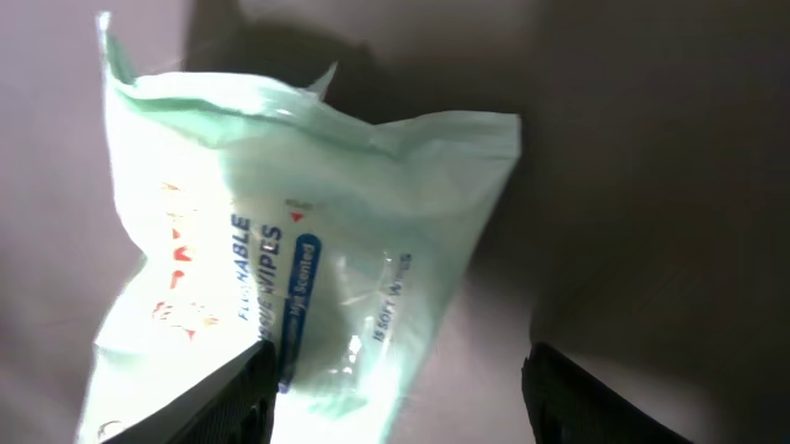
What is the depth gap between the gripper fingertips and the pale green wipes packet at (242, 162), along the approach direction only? Close to 0.6 in.
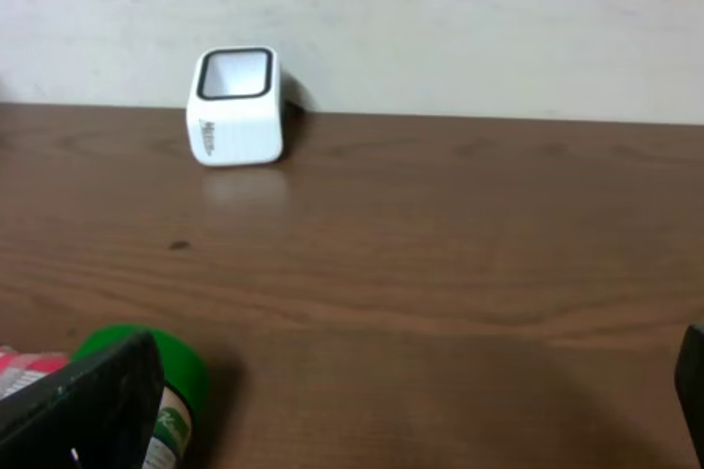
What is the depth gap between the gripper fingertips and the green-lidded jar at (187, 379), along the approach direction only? Close to 4.5 in.
